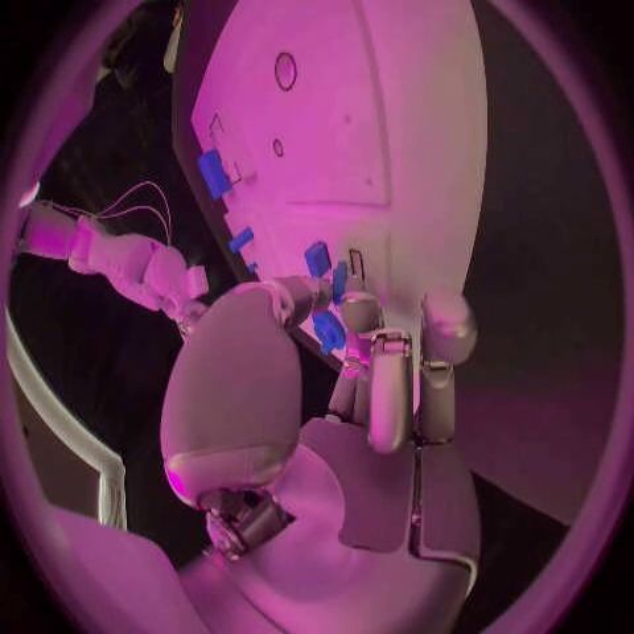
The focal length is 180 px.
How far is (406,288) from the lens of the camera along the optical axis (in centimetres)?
12.2

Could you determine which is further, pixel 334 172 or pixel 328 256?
pixel 328 256

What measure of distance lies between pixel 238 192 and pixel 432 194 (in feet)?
0.825

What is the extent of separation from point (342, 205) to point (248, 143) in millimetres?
120

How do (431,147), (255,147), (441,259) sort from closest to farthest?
(431,147), (441,259), (255,147)

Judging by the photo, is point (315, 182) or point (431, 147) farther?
point (315, 182)

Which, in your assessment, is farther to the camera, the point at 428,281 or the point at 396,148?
the point at 428,281

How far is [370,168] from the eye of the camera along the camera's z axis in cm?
8.5

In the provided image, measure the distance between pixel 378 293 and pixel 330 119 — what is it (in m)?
0.105

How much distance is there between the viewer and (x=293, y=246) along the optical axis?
195 millimetres

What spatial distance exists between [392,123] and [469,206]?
0.165 feet

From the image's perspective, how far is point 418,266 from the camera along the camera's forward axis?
105mm

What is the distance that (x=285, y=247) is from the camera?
21.0 centimetres

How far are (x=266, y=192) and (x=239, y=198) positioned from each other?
9.0 centimetres

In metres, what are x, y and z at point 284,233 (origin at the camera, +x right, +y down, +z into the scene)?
(-0.039, -0.076, 0.194)

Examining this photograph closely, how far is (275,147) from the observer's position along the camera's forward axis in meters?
0.121

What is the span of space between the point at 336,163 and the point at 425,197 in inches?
2.22

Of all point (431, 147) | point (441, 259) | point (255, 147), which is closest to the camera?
point (431, 147)

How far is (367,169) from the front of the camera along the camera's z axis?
0.086 metres

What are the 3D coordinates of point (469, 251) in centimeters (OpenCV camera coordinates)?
(8.2, -2.8, 7.4)

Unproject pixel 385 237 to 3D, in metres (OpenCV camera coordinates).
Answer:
(0.043, -0.042, 0.108)

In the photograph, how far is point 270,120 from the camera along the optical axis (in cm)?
10.6

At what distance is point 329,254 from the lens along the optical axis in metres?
0.152
